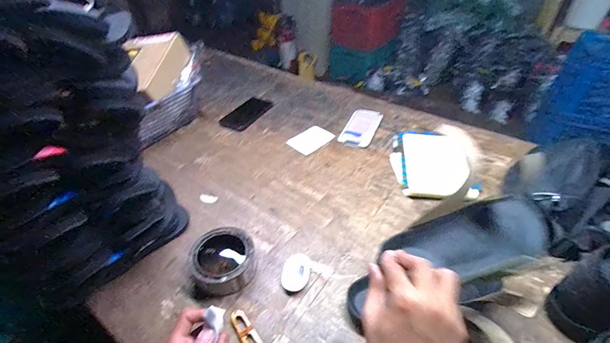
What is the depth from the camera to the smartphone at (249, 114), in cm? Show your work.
Edges: (226, 128), (267, 100)
Physical span parallel to the image plane ≈ 14.6 cm
Apparent span = √((267 - 226)² + (128 - 100)²) = 50 px
Focal length ≈ 320 px
Distance = focal length · physical span / apparent span = 320 · 14.6 / 50 = 93.4 cm
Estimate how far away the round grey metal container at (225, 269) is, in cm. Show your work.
Edges: (222, 226), (222, 296)
Physical span parallel to the image plane ≈ 11.7 cm
Apparent span = 296 - 226 = 70 px
Distance = focal length · physical span / apparent span = 320 · 11.7 / 70 = 53.5 cm
